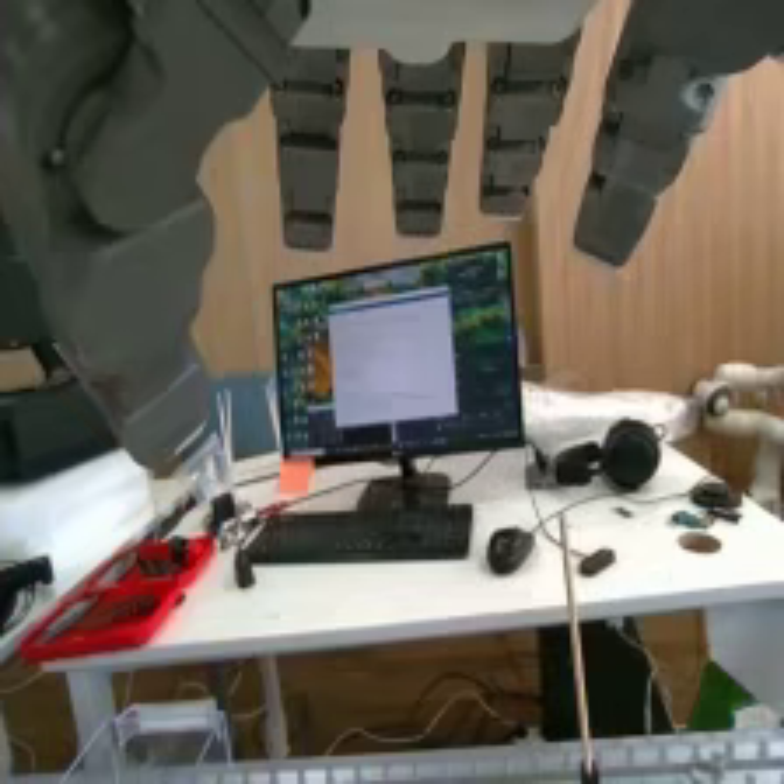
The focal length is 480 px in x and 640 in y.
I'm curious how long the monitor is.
53.4 cm

